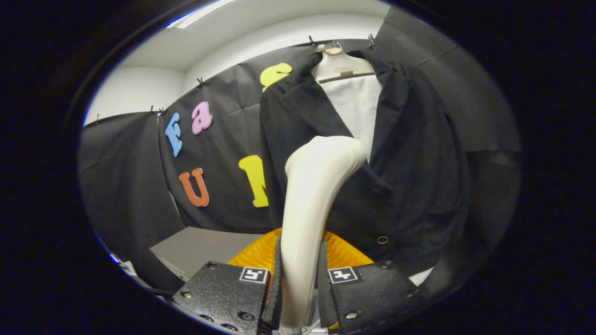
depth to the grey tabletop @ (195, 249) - 34.8 cm
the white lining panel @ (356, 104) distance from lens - 23.6 cm
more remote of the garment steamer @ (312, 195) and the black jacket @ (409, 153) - The black jacket
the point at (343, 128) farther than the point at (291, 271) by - 14.0 cm
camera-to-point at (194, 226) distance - 90.6 cm
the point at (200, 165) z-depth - 78.9 cm
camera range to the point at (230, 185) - 78.2 cm
